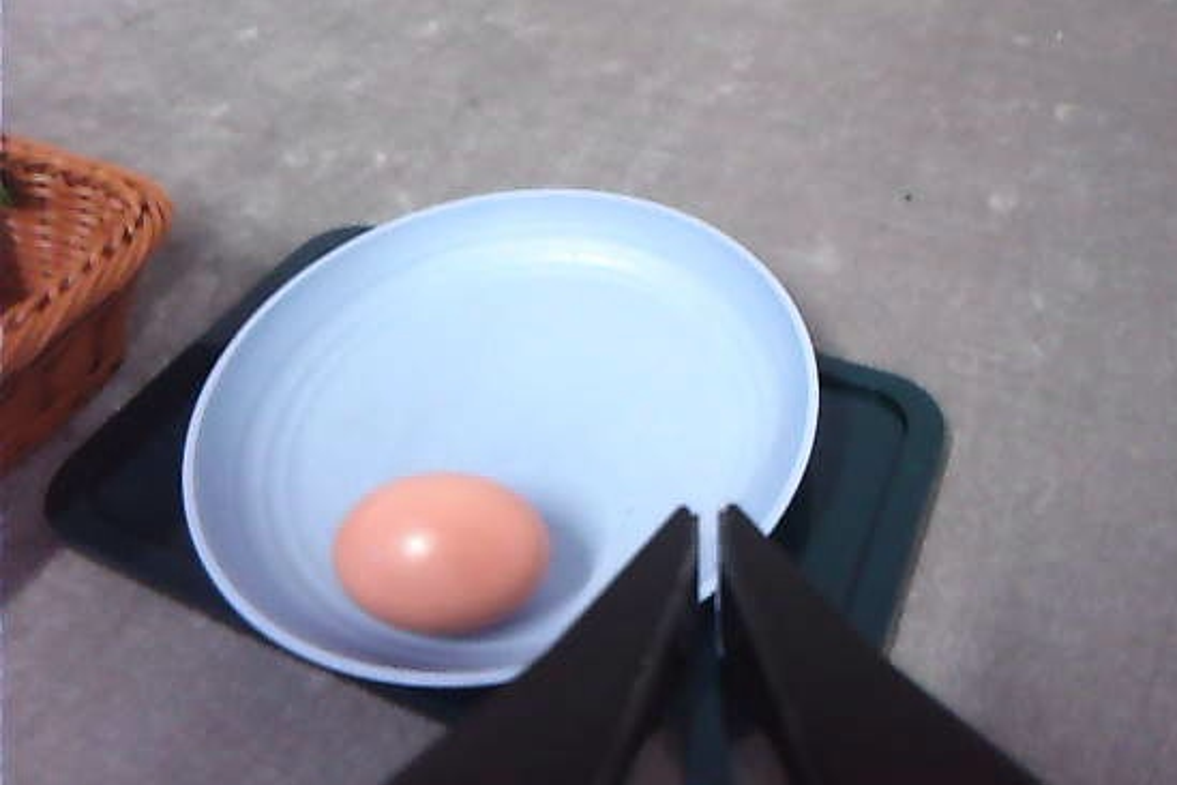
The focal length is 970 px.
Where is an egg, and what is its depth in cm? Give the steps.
Location: (440, 552)
Endpoints: (333, 553), (549, 553)
Size in the image = 549 − 333 = 216 px
Actual size ≈ 5.7 cm
Distance from the camera = focal length × actual size / size in the image = 970 × 5.7 / 216 = 25.6 cm
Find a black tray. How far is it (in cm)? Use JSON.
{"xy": [854, 520], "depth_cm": 30.7}
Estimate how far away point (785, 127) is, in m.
0.477
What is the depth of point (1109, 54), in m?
0.522
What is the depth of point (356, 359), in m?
0.349
